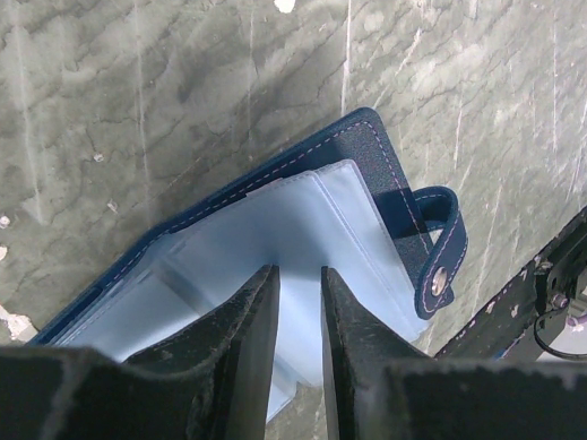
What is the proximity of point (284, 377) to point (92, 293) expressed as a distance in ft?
0.289

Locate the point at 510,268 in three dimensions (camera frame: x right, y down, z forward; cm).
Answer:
(15.2, 3.4, 30.2)

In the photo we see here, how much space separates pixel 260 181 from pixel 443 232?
0.062 metres

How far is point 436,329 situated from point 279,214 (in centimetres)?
16.7

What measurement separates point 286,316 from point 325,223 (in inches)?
1.68

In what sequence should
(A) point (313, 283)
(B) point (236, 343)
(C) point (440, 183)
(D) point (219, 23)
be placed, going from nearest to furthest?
1. (B) point (236, 343)
2. (D) point (219, 23)
3. (A) point (313, 283)
4. (C) point (440, 183)

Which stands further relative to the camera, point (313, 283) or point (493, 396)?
point (313, 283)

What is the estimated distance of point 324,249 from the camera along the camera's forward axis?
0.156 metres

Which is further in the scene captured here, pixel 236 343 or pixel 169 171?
pixel 169 171

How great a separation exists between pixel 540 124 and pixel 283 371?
211 mm

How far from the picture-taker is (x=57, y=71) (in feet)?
0.377

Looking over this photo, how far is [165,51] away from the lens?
0.420 feet

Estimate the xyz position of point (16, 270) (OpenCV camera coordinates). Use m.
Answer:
(-0.076, 0.014, 0.125)

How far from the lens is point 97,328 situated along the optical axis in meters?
0.133

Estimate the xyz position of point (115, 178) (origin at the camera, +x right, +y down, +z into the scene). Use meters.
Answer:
(-0.052, -0.012, 0.132)

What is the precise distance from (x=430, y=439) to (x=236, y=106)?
0.424 ft

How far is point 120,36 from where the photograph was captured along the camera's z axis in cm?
12.0

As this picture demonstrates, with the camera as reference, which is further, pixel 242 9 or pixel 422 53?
pixel 422 53

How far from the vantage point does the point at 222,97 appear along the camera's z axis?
0.466 ft

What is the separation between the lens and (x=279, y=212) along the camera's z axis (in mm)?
148

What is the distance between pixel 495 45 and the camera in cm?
21.2

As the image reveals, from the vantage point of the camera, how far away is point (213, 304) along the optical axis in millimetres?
153

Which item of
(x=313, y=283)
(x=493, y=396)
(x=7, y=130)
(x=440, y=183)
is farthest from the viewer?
(x=440, y=183)
